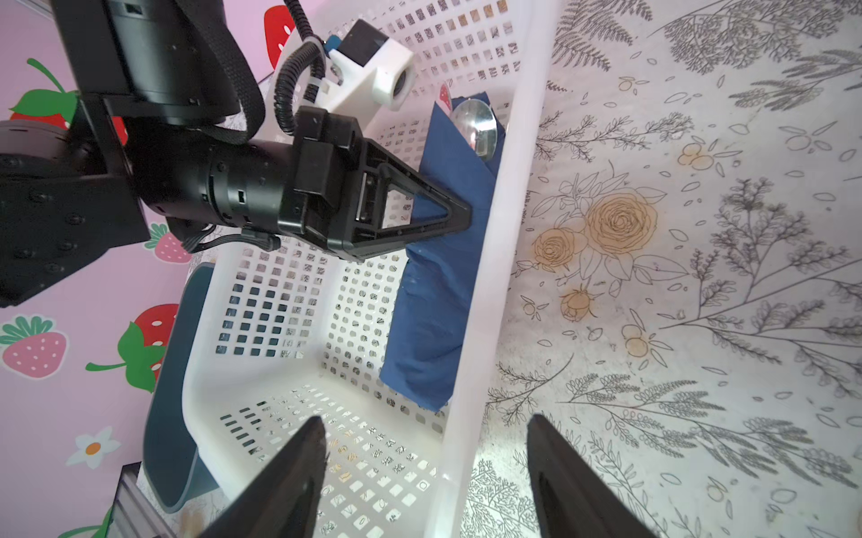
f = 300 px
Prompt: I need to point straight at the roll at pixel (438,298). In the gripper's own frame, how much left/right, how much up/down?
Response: 10 mm right; 25 mm down

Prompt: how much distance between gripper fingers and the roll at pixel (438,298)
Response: around 114 mm

